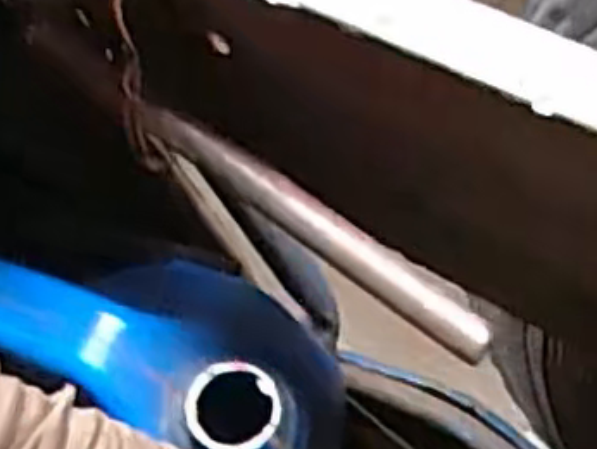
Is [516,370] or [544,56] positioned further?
[516,370]

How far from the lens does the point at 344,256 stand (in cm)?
36.3

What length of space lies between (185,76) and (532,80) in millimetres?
166

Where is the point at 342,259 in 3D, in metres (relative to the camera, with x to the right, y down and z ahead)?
(0.014, 0.012, 0.364)

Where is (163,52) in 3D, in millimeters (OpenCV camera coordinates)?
(-52, -66, 426)

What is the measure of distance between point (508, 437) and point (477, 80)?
34.5 centimetres

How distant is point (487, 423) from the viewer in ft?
2.008

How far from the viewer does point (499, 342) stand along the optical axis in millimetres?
597

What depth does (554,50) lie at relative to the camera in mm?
312

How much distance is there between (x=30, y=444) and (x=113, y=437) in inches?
1.07

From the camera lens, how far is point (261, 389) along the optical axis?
1.463 ft

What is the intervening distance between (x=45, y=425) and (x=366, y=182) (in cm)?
19.8

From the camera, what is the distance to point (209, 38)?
0.405 meters

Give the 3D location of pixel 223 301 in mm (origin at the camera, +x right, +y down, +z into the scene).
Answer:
(-37, 38, 546)

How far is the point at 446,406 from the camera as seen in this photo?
0.616 metres

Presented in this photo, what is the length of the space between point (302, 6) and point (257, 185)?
0.248ft

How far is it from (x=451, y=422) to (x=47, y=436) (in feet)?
1.194

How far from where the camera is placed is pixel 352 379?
0.626 metres

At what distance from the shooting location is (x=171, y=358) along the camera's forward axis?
462mm
